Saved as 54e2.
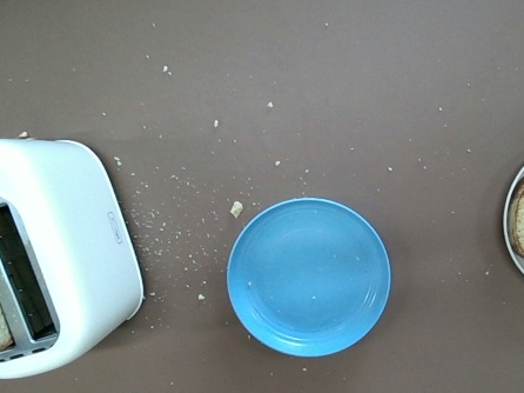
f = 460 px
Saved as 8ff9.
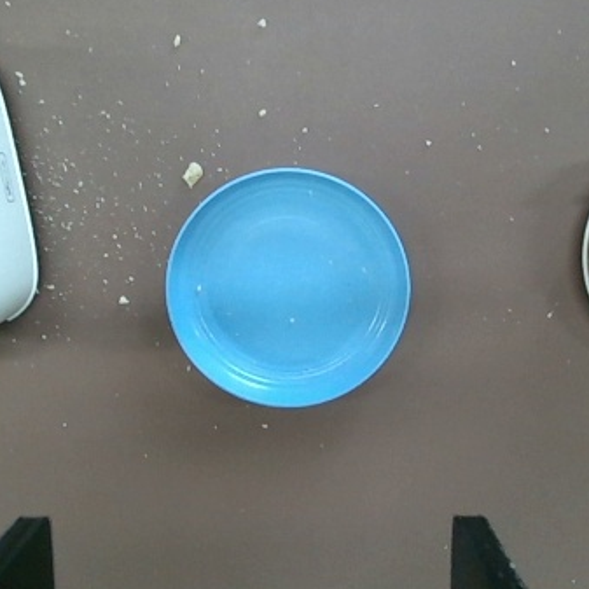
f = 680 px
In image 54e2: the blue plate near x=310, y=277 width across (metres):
0.20
